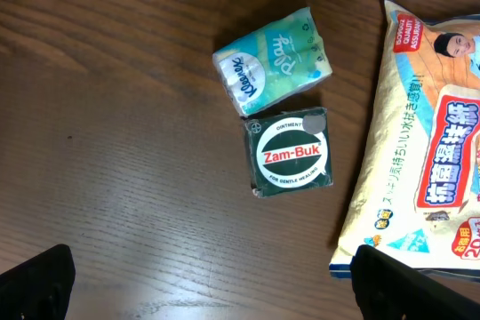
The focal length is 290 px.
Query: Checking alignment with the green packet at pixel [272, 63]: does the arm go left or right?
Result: Right
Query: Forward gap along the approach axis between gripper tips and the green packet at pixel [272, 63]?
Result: 14.2 centimeters
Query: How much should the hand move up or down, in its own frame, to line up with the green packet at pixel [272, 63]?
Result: Up: 4.4 centimeters
